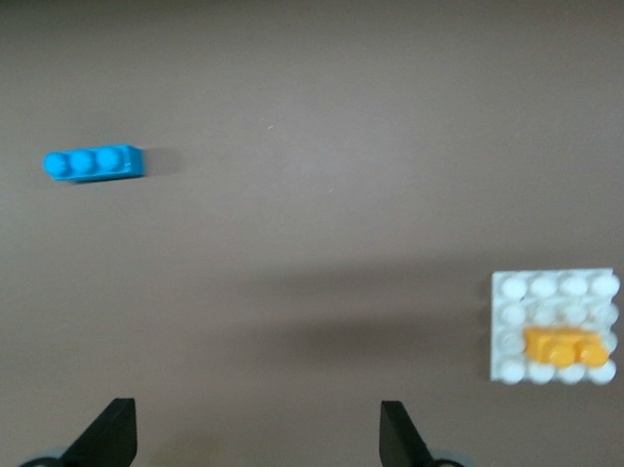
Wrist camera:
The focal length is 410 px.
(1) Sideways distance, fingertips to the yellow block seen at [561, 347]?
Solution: Maybe 29.8 centimeters to the right.
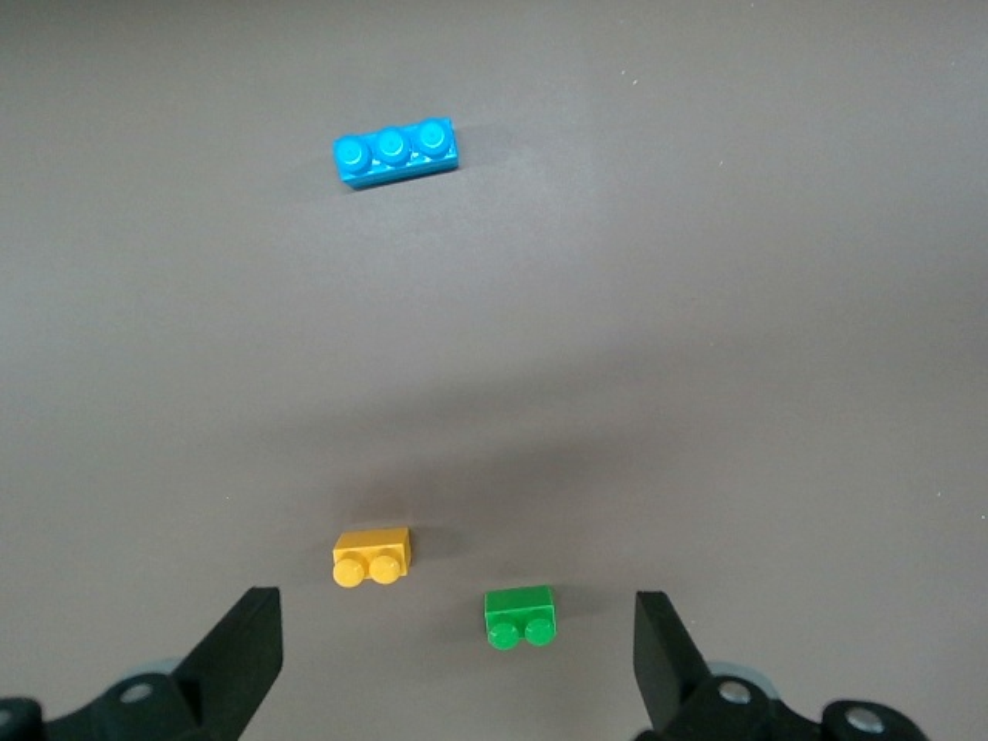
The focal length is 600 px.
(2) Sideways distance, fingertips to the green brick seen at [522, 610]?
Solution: Maybe 3.1 centimeters to the right.
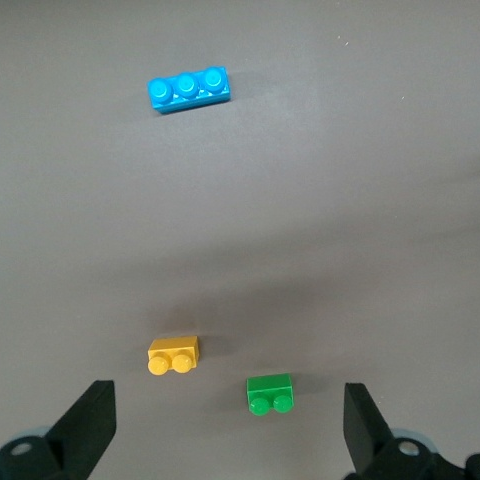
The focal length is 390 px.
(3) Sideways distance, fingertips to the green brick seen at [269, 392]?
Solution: Maybe 2.8 centimeters to the right.
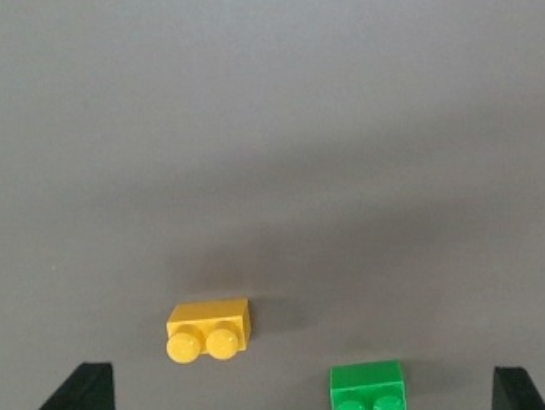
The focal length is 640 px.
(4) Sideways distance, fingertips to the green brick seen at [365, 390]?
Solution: Maybe 2.6 centimeters to the right.
